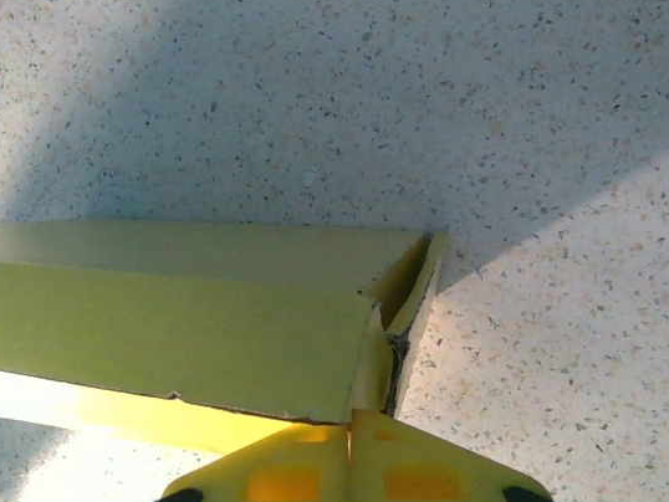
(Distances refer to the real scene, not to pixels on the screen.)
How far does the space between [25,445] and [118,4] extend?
277 millimetres

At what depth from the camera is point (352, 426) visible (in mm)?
82

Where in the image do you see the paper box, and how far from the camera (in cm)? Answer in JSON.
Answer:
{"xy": [168, 313], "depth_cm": 10.9}

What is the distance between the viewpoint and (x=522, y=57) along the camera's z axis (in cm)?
20.7

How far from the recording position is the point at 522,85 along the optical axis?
208 mm

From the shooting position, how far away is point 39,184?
291 mm

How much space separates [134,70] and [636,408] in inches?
11.68

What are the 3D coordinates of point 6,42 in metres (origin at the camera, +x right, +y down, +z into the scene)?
(-0.193, -0.123, 0.289)

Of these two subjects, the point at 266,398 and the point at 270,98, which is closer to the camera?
the point at 266,398

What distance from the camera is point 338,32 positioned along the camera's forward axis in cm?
23.0

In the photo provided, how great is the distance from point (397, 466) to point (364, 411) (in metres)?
0.02

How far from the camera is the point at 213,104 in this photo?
0.25 meters

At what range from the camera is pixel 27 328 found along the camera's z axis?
11.2 cm

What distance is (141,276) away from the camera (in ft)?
0.39

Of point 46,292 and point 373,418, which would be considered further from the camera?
point 46,292

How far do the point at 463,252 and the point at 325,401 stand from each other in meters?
0.15

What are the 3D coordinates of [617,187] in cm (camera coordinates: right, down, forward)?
(11.9, -2.7, 20.1)

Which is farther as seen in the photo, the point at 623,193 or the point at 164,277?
the point at 623,193
